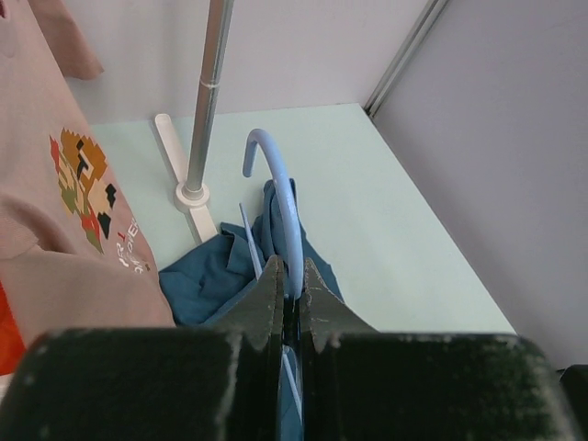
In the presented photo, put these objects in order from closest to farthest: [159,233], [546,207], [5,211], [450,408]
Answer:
[450,408] → [5,211] → [159,233] → [546,207]

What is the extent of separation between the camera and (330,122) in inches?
34.12

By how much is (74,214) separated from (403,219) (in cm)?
64.6

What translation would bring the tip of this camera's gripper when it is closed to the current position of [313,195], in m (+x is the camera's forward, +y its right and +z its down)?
(0.575, 0.035, -0.074)

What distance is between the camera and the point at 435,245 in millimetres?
767

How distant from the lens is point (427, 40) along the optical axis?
2.606 ft

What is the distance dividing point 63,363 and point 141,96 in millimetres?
690

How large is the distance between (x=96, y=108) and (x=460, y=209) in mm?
768

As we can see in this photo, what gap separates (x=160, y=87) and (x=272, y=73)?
222 mm

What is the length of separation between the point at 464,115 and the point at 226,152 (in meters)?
0.507

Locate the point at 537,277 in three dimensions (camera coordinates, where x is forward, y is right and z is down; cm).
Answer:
(70.8, 47.8, 10.7)

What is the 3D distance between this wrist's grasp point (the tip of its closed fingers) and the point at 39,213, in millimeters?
113

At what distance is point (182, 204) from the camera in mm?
590

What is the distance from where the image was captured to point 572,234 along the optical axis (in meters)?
0.638

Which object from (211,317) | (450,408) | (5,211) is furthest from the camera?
(211,317)

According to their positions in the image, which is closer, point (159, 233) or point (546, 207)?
point (159, 233)

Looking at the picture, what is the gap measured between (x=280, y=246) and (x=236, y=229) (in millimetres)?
87

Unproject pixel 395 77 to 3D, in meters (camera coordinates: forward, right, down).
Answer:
(0.881, 0.243, -0.359)

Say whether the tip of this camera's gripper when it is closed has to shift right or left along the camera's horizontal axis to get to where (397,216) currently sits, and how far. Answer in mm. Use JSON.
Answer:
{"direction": "right", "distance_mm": 218}

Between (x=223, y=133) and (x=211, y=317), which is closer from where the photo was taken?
(x=211, y=317)

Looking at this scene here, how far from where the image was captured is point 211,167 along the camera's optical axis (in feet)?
2.211

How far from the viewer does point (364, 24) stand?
719 mm

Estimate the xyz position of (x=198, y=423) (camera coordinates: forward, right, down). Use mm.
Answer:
(30, -8, 17)

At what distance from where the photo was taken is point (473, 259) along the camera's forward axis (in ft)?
2.697

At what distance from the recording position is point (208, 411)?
3.1 centimetres

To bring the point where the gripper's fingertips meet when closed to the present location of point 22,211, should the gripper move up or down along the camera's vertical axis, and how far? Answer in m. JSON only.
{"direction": "up", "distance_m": 0.022}

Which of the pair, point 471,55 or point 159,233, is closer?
point 159,233
